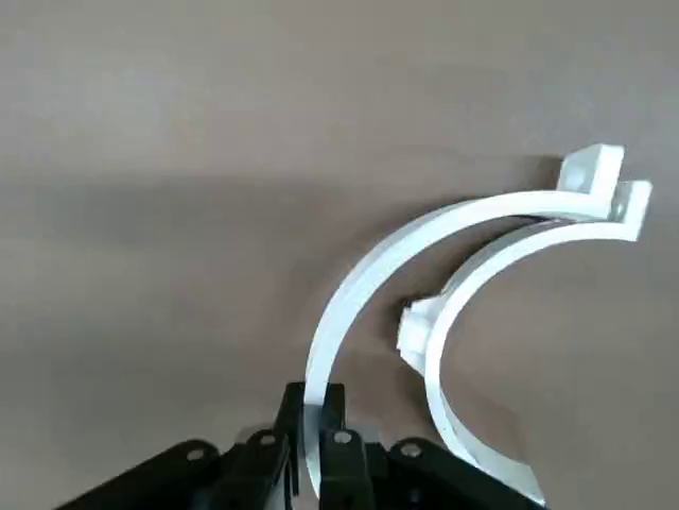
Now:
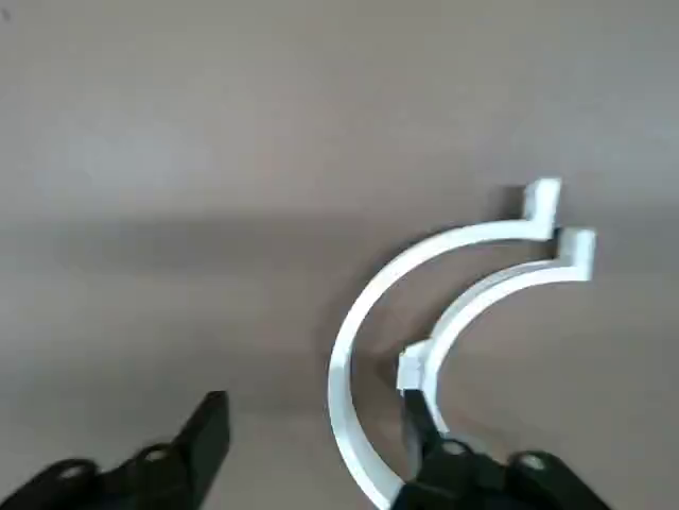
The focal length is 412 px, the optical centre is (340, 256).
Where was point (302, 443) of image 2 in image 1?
hidden
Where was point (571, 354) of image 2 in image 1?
[621, 334]
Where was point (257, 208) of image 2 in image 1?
[262, 117]
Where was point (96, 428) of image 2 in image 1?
[41, 366]
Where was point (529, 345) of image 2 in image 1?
[573, 319]
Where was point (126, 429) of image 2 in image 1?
[78, 371]
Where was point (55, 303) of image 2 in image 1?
[1, 210]
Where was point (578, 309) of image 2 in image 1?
[639, 282]
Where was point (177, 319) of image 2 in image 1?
[150, 244]
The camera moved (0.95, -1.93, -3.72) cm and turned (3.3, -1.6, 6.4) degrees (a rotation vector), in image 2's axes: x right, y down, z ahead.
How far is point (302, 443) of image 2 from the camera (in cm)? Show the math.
Same point in image 1: hidden, so can't triangulate
Depth by eye ~ 21.7 cm
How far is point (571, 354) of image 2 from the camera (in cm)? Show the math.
Same point in image 1: (621, 334)
Lens distortion: small
Without the rotation = (621, 334) rotated by (-3.3, 1.6, -6.4) degrees = (650, 327)
Shift in x = 650 - 571 = 79 px
Pixels from centre = 650 - 340 = 310 px
Depth = (focal length * move right - pixels from centre * move ahead) / shift = (412 * 0.95 - 310 * (-3.72)) / 79 = (391.4 - (-1153.2)) / 79 = 1544.6 / 79 = 19.6 cm
